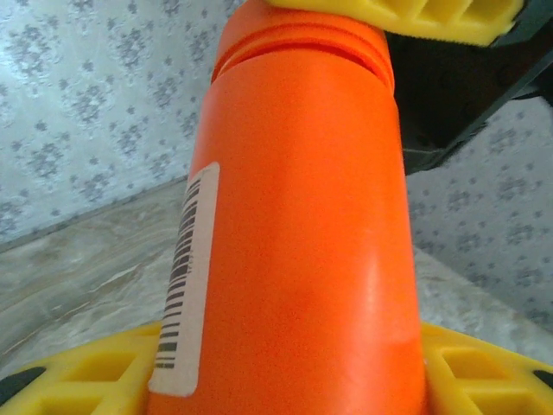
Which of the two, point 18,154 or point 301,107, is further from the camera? I think point 18,154.
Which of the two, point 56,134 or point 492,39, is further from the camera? I think point 56,134.
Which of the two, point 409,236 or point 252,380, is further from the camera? I think point 409,236.
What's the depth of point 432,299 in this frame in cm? I'd say 55.2 cm.
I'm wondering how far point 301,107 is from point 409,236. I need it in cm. I'd say 3.4 cm.
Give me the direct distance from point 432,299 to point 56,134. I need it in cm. Straight line: 59.0 cm.
